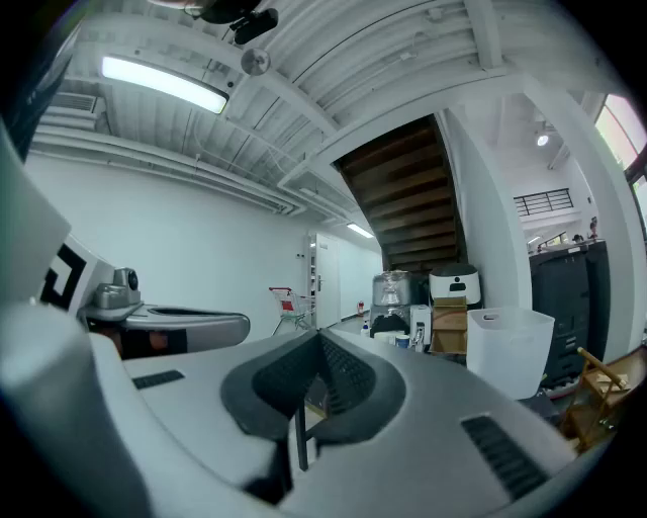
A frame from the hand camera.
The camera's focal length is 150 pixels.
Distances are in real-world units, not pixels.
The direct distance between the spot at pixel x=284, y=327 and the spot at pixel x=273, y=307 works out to 16.3 in.
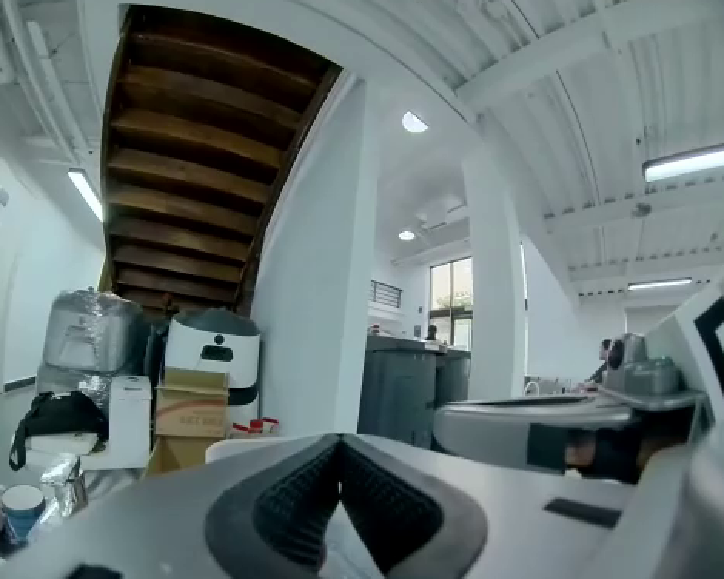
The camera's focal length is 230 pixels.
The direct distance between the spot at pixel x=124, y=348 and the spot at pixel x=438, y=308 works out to 313.7 in.
